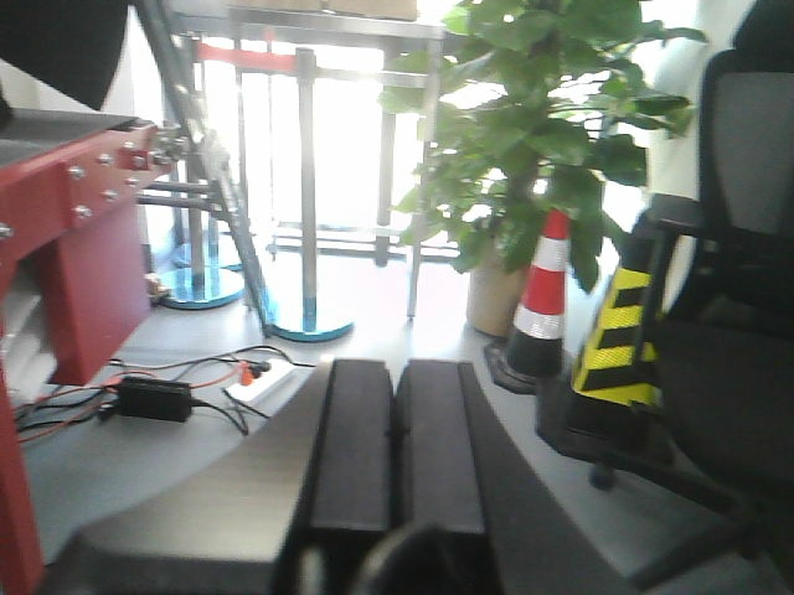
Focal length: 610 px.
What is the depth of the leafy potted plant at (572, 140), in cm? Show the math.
Real size: about 61.2 cm
Opposite edges: (438, 106), (645, 160)
Apparent size = sqrt((645 - 438)^2 + (160 - 106)^2) = 214 px
Depth = focal length * real size / apparent size = 610 * 61.2 / 214 = 174.4 cm
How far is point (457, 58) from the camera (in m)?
1.765
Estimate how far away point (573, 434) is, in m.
1.462
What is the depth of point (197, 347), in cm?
183.1
